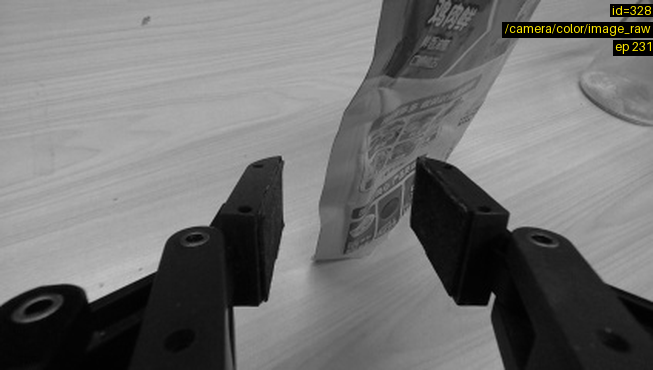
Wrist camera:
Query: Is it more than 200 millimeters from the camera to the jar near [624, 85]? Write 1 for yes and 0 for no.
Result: 1
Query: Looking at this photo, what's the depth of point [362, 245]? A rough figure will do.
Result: 162 millimeters
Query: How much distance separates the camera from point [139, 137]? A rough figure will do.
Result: 208 millimeters
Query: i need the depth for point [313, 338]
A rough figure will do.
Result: 149 millimeters
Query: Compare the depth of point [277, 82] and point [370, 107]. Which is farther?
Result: point [277, 82]
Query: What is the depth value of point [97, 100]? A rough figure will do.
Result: 224 millimeters
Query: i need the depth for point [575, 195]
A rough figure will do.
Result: 221 millimeters
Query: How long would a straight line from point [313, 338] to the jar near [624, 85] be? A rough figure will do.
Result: 311 millimeters
